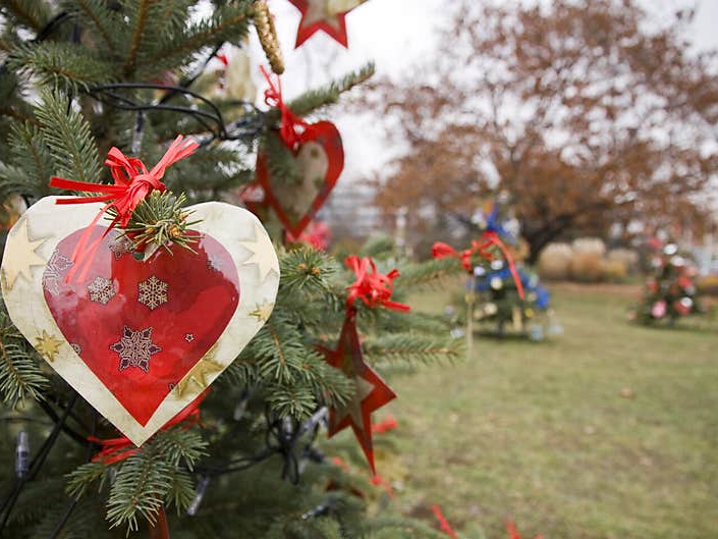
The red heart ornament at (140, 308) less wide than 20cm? yes
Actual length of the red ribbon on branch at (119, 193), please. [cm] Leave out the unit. 7.8
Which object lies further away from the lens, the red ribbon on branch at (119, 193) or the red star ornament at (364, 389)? red star ornament
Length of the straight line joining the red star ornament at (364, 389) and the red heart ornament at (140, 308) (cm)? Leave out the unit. 18.3
